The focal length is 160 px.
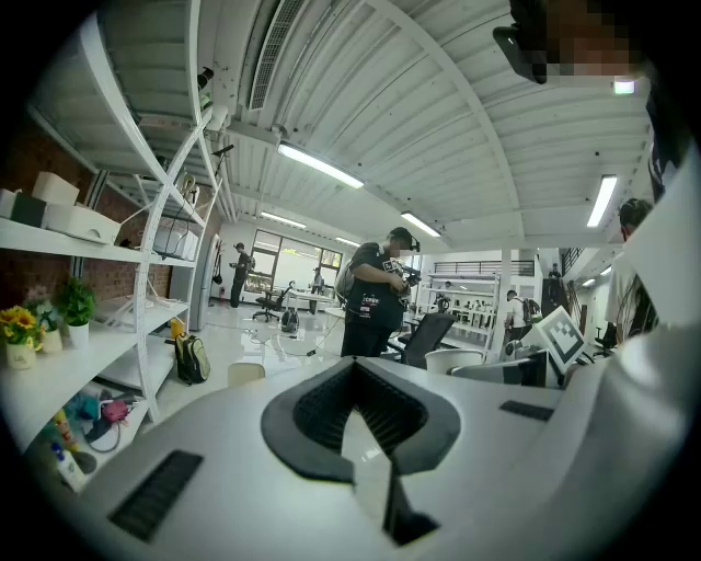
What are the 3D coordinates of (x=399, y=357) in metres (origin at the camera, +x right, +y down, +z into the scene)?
(0.453, 0.758, 1.470)

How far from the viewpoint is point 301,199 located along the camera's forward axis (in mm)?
3470

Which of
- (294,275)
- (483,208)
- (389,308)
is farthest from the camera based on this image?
(294,275)

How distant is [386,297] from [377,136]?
1.931m

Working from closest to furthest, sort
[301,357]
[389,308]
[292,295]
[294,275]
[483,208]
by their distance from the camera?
1. [389,308]
2. [301,357]
3. [483,208]
4. [292,295]
5. [294,275]

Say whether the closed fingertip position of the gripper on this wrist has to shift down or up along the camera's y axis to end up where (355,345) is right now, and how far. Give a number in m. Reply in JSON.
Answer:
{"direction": "down", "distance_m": 0.398}

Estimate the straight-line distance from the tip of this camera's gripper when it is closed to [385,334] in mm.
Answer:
1140

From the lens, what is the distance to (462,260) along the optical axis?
3949 mm

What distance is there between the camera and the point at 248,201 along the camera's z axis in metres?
3.682

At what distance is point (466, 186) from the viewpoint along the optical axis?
2.069 metres

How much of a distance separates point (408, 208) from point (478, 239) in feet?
7.203

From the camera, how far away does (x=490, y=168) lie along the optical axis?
1557 mm

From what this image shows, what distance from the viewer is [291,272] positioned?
463.0 cm

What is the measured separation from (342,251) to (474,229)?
3605 mm

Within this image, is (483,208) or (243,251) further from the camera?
(243,251)

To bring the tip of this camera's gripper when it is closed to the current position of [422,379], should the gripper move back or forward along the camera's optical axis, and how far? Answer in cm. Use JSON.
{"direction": "back", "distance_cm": 3.8}

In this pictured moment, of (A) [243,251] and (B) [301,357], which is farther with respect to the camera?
(A) [243,251]

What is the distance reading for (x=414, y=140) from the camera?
1.580 m

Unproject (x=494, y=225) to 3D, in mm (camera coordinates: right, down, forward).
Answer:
(3009, -1139, 2769)

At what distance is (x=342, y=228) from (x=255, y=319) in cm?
311.0

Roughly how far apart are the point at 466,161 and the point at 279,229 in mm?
4643

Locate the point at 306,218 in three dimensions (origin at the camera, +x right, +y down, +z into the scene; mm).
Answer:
(-1191, -1572, 4075)

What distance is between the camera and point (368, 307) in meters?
1.106

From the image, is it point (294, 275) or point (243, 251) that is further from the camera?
point (294, 275)

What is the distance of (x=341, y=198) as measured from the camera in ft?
10.537

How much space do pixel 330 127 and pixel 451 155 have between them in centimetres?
154.4

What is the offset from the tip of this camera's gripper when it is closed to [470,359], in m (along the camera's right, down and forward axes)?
(0.132, 0.042, 0.049)
